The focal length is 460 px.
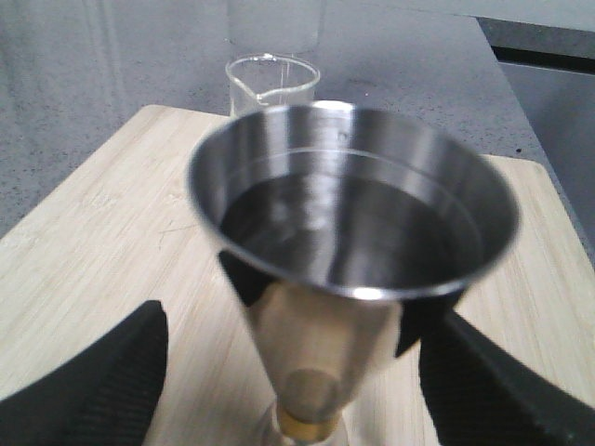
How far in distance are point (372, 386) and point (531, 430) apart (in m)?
0.108

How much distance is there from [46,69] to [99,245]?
0.914ft

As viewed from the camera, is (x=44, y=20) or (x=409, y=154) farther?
(x=44, y=20)

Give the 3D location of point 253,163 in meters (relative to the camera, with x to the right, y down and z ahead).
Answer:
(-0.009, -0.008, 0.088)

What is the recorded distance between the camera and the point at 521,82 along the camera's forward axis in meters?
0.756

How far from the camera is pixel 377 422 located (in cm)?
16.0

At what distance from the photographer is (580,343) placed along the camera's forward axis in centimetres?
19.3

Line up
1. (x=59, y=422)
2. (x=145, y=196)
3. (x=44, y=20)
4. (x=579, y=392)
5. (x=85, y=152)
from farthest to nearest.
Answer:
(x=44, y=20), (x=85, y=152), (x=145, y=196), (x=579, y=392), (x=59, y=422)

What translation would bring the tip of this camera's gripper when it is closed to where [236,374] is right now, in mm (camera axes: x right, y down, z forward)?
(-22, 29, 52)

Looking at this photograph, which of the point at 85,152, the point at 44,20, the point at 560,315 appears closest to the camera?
the point at 560,315

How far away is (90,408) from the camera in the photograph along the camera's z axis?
0.073m

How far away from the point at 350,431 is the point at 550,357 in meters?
0.091

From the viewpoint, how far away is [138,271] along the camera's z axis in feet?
0.675

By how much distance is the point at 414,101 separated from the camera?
0.425m

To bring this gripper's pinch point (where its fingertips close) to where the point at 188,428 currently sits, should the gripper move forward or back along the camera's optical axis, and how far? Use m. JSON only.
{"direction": "forward", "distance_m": 0.036}

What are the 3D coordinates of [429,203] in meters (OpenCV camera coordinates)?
(0.025, 0.000, 0.088)

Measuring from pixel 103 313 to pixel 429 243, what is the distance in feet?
0.486

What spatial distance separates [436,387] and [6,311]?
0.545 feet

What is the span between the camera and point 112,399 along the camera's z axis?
82mm

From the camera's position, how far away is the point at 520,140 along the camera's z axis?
1.238 ft

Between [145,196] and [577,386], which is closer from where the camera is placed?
[577,386]

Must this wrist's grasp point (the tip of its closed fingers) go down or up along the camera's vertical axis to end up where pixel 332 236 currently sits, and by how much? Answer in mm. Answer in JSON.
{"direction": "up", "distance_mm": 26}

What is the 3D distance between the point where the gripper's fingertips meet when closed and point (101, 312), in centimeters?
10.6

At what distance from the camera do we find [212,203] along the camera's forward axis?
0.078 metres

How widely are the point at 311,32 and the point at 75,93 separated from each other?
300 mm

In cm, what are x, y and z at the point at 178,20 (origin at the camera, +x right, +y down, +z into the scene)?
(-14.7, -22.4, 56.4)

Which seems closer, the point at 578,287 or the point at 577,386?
the point at 577,386
